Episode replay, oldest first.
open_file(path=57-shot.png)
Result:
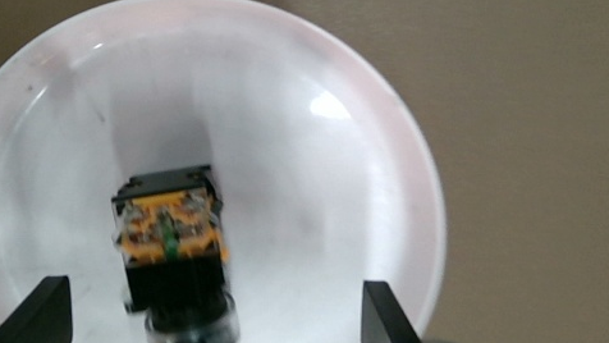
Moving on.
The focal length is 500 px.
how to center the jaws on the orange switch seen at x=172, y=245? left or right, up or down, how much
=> left by 17 mm, then up by 14 mm
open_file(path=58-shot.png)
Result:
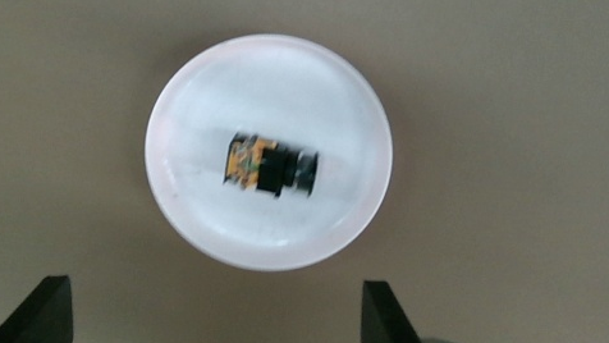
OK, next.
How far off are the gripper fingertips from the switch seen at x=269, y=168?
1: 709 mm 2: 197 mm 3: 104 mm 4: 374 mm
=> 2: 197 mm
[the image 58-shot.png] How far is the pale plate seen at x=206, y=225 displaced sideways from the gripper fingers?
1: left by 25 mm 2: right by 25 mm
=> 1: left by 25 mm
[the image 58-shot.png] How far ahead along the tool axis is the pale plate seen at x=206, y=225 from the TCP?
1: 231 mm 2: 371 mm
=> 1: 231 mm
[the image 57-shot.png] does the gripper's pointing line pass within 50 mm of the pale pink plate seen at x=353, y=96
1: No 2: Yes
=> 1: No
